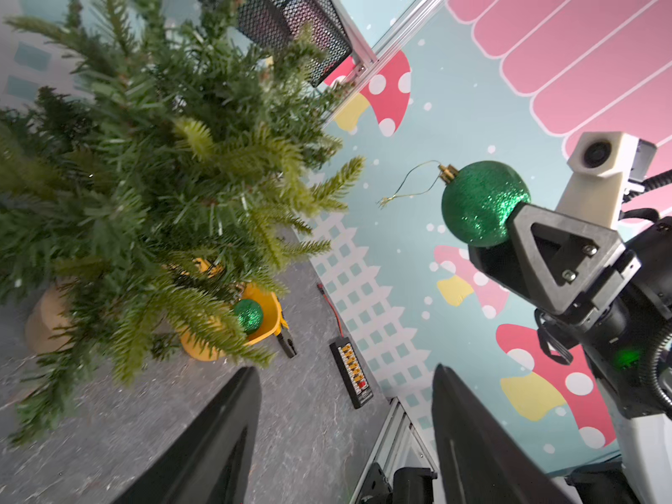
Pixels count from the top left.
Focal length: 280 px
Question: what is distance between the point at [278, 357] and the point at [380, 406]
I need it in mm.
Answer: 348 mm.

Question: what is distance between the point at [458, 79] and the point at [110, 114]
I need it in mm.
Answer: 699 mm.

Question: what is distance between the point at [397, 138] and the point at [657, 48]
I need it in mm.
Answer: 476 mm.

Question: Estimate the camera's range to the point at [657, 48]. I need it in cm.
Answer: 48.6 cm.

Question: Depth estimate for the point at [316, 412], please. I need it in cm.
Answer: 57.3 cm.

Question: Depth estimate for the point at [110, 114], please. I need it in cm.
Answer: 15.0 cm.

